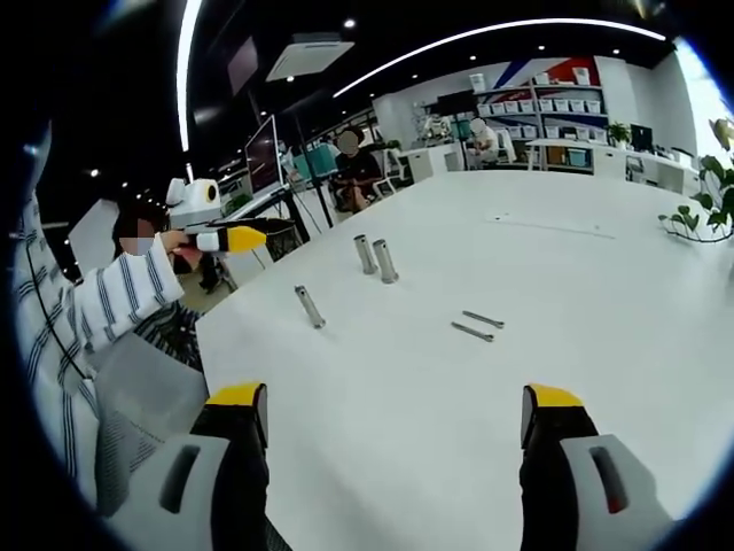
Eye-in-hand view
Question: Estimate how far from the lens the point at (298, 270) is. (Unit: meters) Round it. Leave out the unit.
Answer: 0.52

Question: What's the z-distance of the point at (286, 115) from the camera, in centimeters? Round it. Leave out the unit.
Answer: 155

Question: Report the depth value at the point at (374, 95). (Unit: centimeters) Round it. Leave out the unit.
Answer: 472

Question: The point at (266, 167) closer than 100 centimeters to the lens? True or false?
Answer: True.

